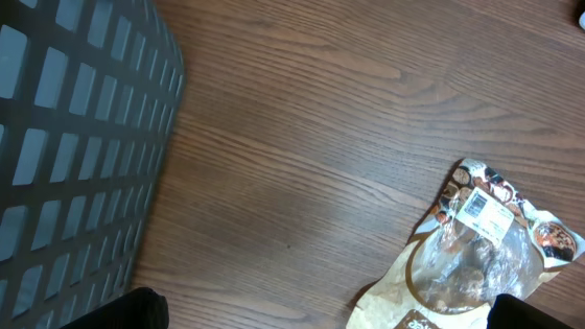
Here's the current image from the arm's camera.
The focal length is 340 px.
With pixel x increasing to the right, is the tan snack pouch's x-coordinate minus the image centre's x positive or negative?
A. negative
B. positive
Answer: B
Which half of the frame is the worse place to drop a tool that must not touch the tan snack pouch, right or left?
A. left
B. right
Answer: B
Was the camera aimed too far left to have the dark grid-walled basket at pixel [88, 72] centred?
A. yes
B. no
Answer: B
